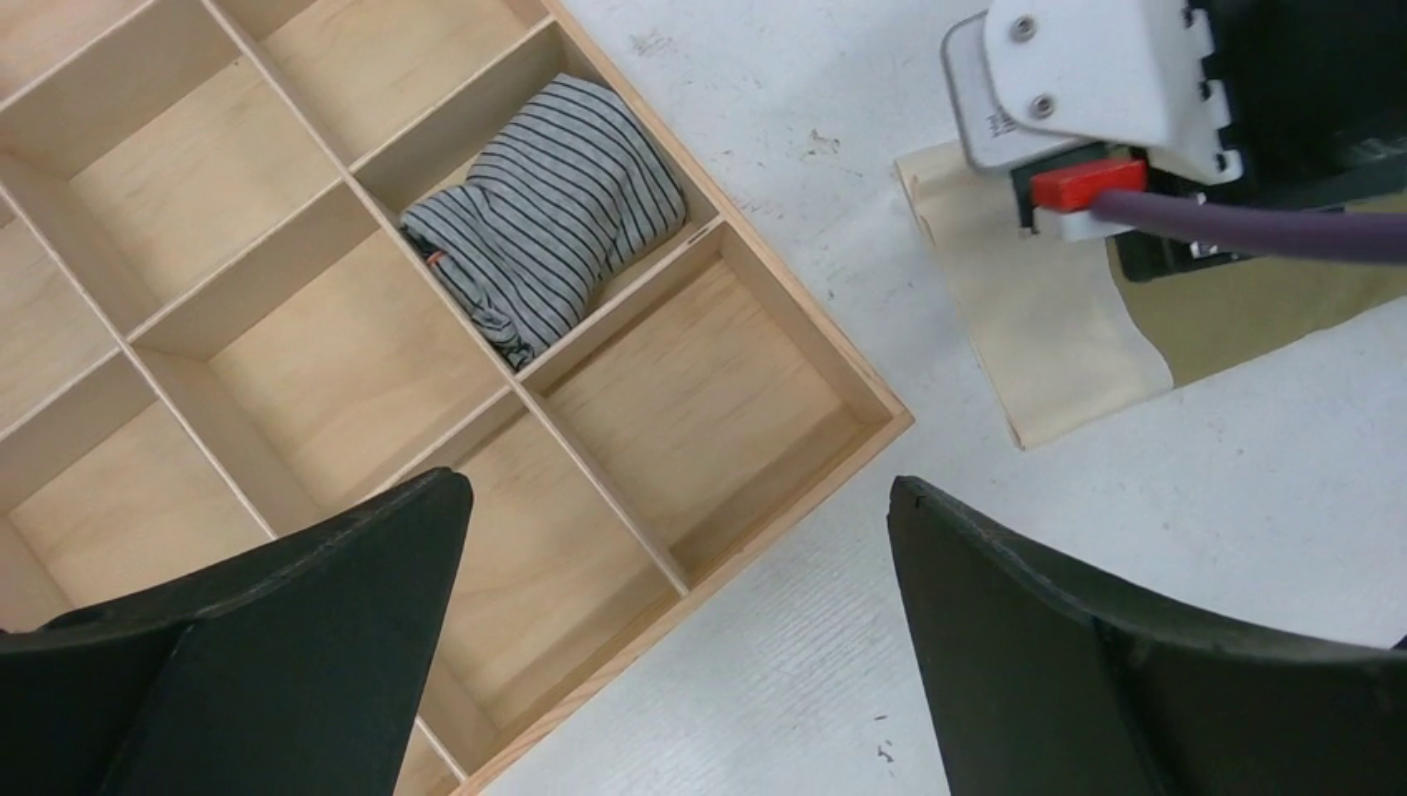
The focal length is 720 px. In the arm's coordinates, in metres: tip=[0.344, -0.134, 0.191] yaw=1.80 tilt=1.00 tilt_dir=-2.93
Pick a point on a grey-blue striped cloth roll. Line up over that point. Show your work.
Grey-blue striped cloth roll: at (564, 206)
Spot straight below the gripper: (681, 489)
Offset right in the picture ≈ -0.048 m
Offset up in the picture ≈ 0.113 m
Picture right, in the arm's axes = (cos(yaw), sin(yaw)) = (cos(1.80), sin(1.80)) = (-0.227, 0.974)
Picture up, in the arm's axes = (-sin(yaw), cos(yaw)) = (-0.974, -0.227)
Move = offset right · picture right + offset up · picture up = -0.048 · (-0.227, 0.974) + 0.113 · (-0.974, -0.227) = (-0.099, -0.072) m
Target = tip + move = (0.344, -0.134) + (-0.099, -0.072) = (0.245, -0.206) m
Distance to move = √((-0.099)² + (-0.072)²) = 0.122 m
Already lined up (within 0.02 m)? 0.122 ≥ 0.02, so no
